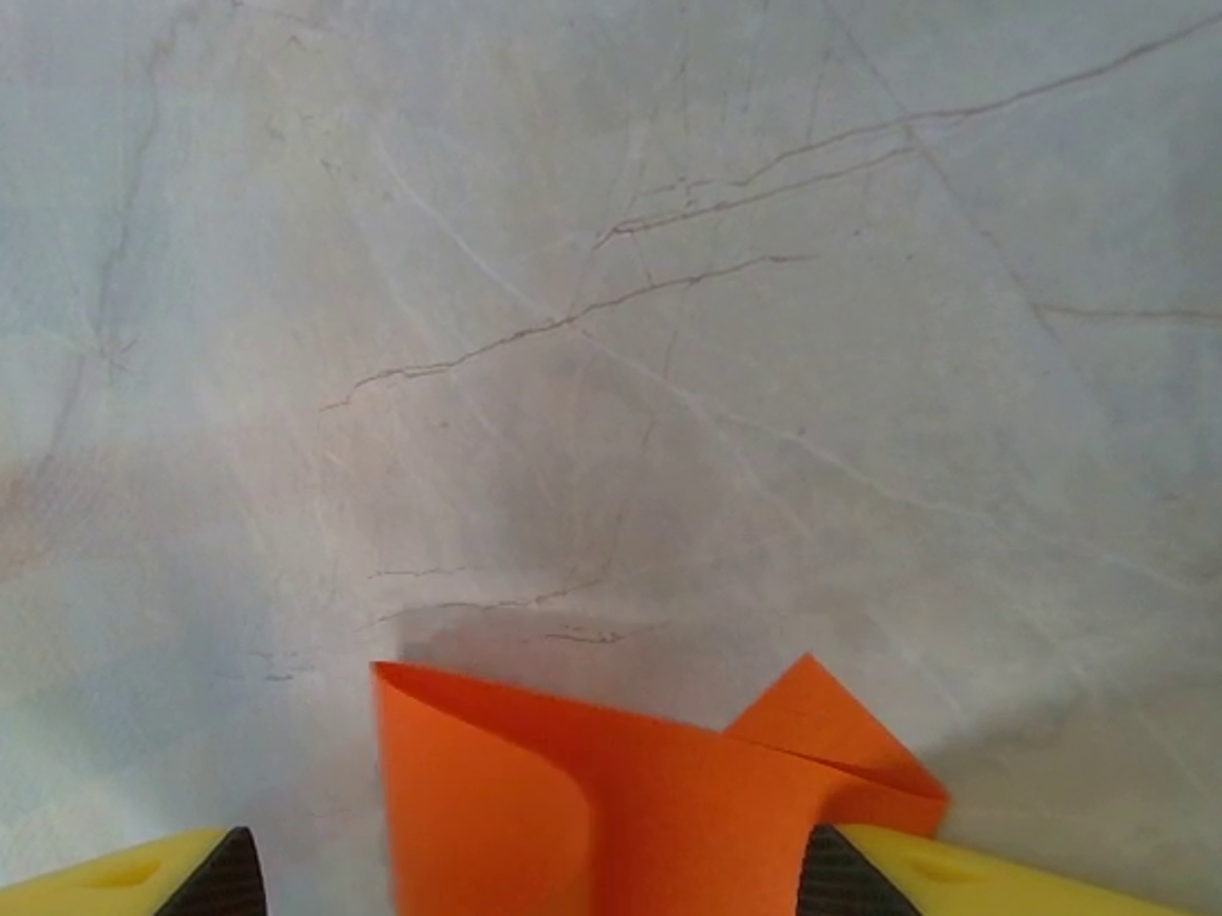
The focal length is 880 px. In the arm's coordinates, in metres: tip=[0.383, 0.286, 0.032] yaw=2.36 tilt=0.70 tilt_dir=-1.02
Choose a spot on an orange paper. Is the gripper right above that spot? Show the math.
Orange paper: at (597, 861)
Spot straight below the gripper: (614, 803)
Gap right in the image: about -0.001 m
Gap up in the image: about -0.008 m
Image right, in the arm's axes = (cos(yaw), sin(yaw)) = (cos(2.36), sin(2.36)) = (-0.710, 0.704)
Image up, in the arm's axes = (-sin(yaw), cos(yaw)) = (-0.704, -0.710)
Move = gap right * image right + gap up * image up = -0.001 * (-0.710, 0.704) + (-0.008) * (-0.704, -0.710) = (0.006, 0.005) m
Target = tip + move = (0.383, 0.286) + (0.006, 0.005) = (0.389, 0.291) m
Distance to move = sqrt(0.006^2 + 0.005^2) = 0.008 m
Lined up (within 0.02 m)? 0.008 < 0.02, so yes
